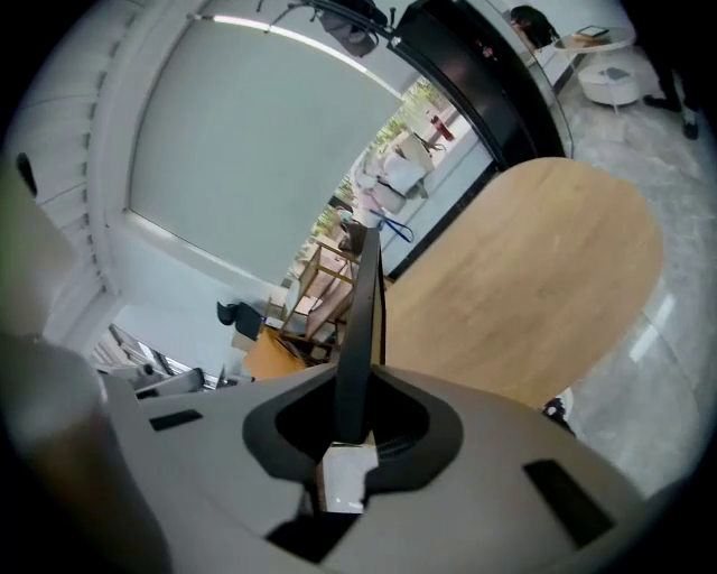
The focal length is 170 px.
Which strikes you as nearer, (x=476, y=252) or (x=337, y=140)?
(x=476, y=252)

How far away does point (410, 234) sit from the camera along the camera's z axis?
108.7 cm

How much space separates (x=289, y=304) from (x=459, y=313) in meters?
0.976

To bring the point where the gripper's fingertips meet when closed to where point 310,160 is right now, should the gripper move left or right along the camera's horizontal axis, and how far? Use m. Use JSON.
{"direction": "left", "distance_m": 0.304}

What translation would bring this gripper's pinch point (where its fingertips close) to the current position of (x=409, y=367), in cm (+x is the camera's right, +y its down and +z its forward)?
(13.8, 16.5, 30.7)

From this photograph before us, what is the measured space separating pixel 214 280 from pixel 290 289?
2.253ft

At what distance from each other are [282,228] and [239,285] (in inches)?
23.60

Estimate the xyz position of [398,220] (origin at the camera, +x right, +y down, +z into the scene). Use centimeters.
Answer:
(24.4, -40.9, 102.4)

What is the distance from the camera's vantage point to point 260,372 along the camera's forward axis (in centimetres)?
76.4

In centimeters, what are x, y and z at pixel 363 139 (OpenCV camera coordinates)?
(2.3, -90.4, 86.7)

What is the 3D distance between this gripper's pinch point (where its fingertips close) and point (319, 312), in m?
1.142

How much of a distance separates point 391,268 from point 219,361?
8.576 ft

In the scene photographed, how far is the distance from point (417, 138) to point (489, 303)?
38.20 inches

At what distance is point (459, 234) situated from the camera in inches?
17.90

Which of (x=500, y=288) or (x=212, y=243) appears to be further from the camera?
(x=212, y=243)

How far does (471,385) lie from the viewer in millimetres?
273

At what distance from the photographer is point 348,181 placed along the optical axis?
1067 millimetres

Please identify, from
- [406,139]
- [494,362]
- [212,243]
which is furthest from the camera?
[212,243]

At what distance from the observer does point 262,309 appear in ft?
4.447

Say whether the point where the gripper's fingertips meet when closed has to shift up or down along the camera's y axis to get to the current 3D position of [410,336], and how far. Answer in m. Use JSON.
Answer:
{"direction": "down", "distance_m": 0.094}

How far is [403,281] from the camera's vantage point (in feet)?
1.908

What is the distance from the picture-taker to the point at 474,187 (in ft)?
2.972

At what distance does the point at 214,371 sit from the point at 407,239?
3307 millimetres

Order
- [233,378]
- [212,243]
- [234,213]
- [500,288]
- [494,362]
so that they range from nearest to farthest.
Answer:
[494,362], [500,288], [234,213], [212,243], [233,378]

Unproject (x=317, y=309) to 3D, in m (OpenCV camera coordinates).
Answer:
(-0.322, 0.193, 1.267)

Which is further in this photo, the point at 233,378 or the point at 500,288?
the point at 233,378

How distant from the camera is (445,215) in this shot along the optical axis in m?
1.024
